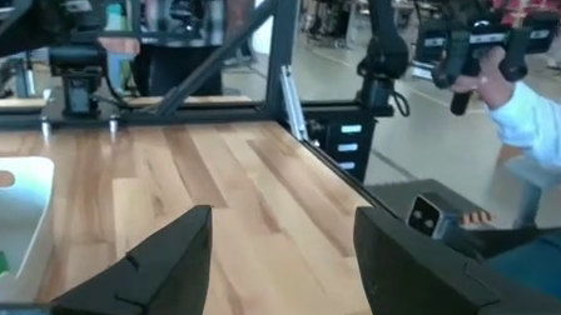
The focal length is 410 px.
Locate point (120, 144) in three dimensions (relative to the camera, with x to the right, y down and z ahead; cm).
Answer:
(-25.7, -2.1, 63.5)

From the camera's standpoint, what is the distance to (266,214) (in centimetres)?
49.1

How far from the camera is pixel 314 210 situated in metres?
0.510

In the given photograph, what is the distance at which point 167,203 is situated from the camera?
1.599 ft

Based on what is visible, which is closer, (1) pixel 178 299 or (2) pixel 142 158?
(1) pixel 178 299

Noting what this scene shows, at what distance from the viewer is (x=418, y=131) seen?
320.7cm

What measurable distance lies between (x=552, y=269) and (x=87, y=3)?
84.0 centimetres

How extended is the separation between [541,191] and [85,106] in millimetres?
978

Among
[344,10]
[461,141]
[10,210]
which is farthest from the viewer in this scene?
[344,10]

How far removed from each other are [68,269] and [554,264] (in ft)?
2.596

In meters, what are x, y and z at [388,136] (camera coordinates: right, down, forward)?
(0.789, -0.152, 3.045)

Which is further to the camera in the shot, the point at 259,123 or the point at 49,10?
the point at 259,123

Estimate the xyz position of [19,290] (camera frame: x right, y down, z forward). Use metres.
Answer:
(-0.170, 0.087, 0.251)

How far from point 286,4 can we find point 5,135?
524 mm

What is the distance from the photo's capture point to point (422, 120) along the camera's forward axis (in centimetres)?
348.3

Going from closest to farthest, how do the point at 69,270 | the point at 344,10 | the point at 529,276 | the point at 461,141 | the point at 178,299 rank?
the point at 178,299, the point at 69,270, the point at 529,276, the point at 461,141, the point at 344,10

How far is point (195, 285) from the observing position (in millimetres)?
83

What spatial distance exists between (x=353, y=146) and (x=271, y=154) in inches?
11.75

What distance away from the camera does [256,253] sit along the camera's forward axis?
41.9 cm

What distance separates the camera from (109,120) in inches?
27.10

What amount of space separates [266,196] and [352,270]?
162 mm

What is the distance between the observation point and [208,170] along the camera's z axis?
583 millimetres

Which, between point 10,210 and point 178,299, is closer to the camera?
point 178,299
